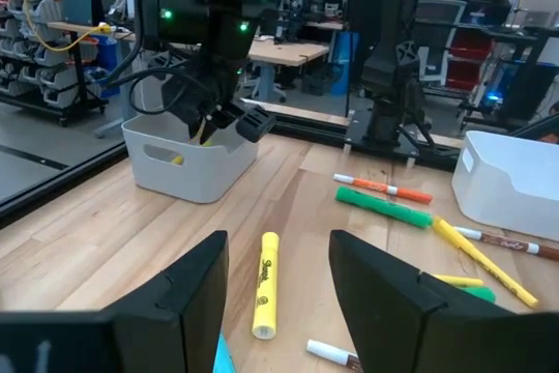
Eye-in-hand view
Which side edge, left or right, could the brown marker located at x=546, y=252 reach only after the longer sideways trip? left
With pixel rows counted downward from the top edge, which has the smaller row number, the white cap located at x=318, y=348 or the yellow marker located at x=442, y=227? the yellow marker
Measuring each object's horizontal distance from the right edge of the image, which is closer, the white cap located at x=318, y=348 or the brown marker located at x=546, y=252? the brown marker
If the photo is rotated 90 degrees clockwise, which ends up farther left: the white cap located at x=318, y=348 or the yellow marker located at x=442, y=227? the white cap
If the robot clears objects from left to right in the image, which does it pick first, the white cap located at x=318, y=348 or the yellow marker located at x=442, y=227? the white cap
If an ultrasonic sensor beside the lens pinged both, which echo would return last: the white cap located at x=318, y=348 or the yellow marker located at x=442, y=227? the yellow marker
